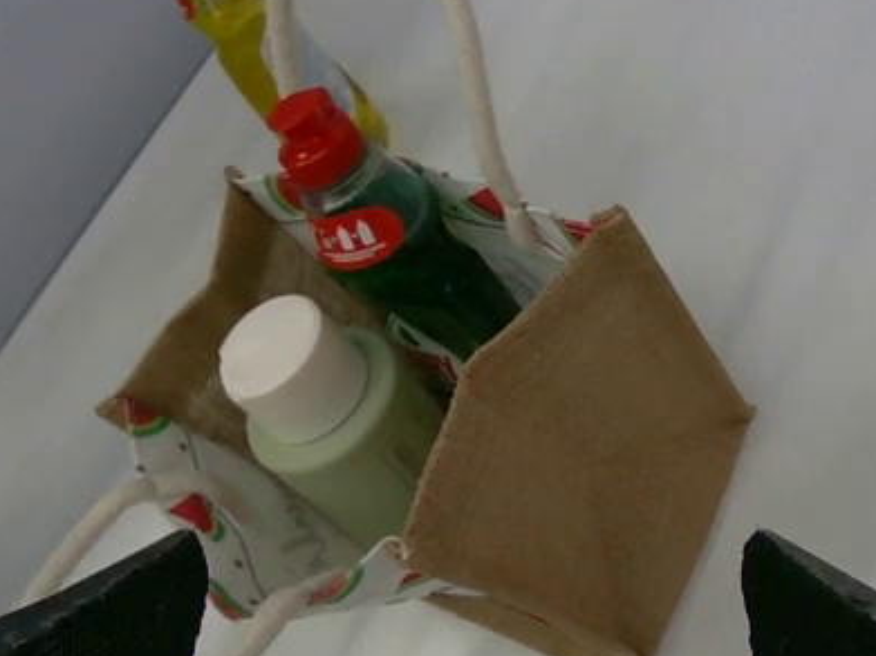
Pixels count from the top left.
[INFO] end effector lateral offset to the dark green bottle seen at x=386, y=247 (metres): 0.035 to the left
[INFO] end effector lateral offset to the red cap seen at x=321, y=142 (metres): 0.055 to the left
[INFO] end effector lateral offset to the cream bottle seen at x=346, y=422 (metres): 0.051 to the left
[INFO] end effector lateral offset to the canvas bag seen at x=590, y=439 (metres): 0.039 to the right
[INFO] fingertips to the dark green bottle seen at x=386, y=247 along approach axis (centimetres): 17.7
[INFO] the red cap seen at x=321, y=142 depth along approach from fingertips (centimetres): 19.1
